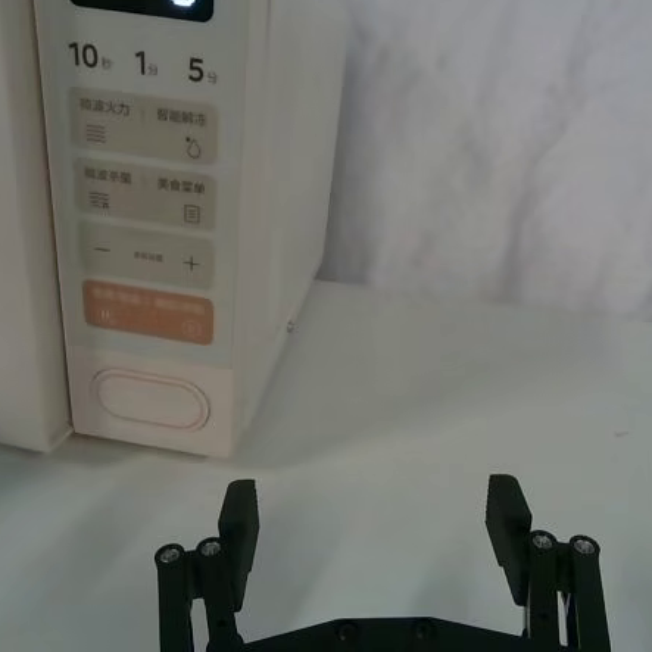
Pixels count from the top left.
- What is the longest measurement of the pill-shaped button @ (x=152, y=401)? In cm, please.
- 5.3 cm
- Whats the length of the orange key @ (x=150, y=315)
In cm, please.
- 5.7 cm
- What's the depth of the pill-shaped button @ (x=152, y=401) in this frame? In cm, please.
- 27.0 cm
